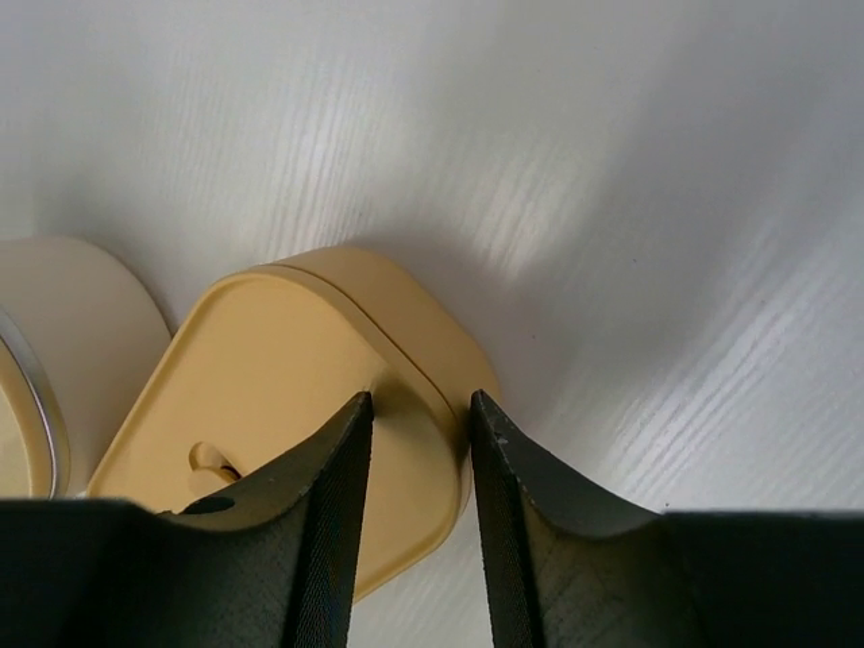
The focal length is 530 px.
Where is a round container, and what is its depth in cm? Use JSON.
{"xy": [85, 338], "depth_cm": 19.6}
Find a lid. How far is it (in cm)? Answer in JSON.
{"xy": [299, 334], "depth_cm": 15.1}
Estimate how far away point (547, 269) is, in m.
0.164
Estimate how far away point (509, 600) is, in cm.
8.0
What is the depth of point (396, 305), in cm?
16.0
